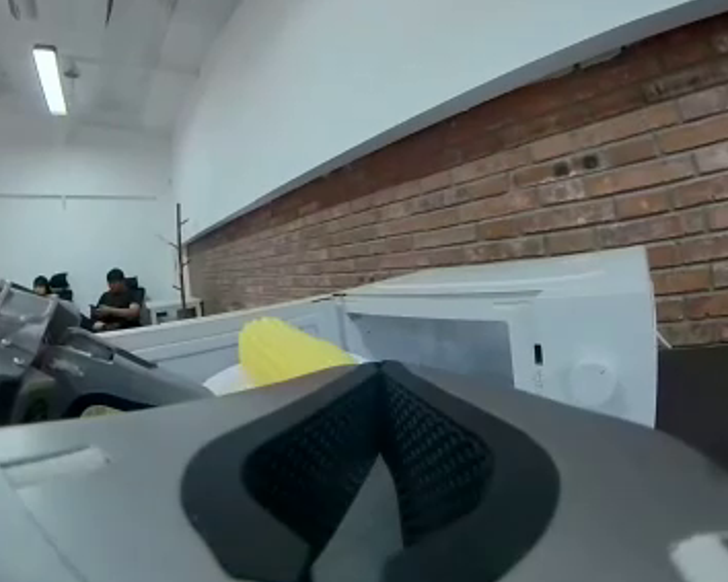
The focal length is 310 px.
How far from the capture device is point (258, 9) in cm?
139.4

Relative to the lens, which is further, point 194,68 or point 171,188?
point 171,188

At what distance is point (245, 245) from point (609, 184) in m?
2.135

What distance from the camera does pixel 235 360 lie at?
17.10 inches

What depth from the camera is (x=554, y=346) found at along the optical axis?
25.7 cm

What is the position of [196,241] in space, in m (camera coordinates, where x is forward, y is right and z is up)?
(3.400, -1.961, 0.504)

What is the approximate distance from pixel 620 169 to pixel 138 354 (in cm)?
91.9

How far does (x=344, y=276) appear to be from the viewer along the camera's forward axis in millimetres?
1332

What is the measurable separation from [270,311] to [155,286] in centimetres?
421.7

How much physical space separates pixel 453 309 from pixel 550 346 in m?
0.123

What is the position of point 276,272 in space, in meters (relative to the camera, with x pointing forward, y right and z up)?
(1.836, -0.519, 0.100)

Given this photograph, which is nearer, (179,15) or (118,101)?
(179,15)

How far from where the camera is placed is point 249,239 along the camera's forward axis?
2.090m

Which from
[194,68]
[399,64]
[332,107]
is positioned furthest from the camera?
[194,68]

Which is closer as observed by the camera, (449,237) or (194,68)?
(449,237)

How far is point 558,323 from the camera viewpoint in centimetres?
24.8

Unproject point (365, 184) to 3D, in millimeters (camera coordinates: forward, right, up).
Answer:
(1132, 1, 404)

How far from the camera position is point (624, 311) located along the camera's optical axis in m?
0.200

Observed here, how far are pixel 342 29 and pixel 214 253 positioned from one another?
2448 millimetres

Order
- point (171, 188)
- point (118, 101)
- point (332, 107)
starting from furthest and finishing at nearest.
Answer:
point (171, 188)
point (118, 101)
point (332, 107)

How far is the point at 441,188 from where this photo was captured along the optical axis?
0.884m

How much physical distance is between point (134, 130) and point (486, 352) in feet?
16.404

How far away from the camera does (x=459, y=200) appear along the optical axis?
2.781 feet
